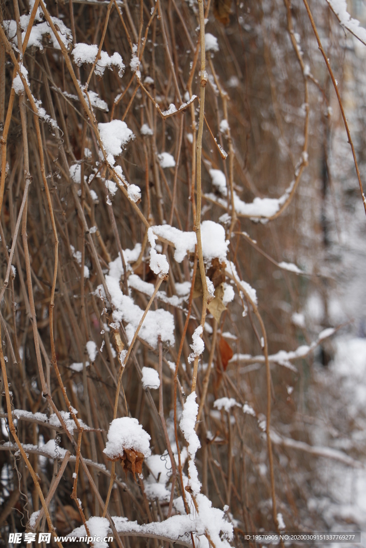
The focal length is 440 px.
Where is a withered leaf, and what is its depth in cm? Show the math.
Position in the image: (217, 303)
Edge pixels: (217, 322), (220, 283)
Size in the image = √((220 - 217)² + (322 - 283)²) = 39 px
True size ≈ 4.0 cm
Depth = focal length × true size / size in the image = 440 × 4.0 / 39 = 45.1 cm
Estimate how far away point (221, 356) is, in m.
0.530
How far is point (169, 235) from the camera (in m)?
0.448
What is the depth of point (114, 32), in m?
0.542
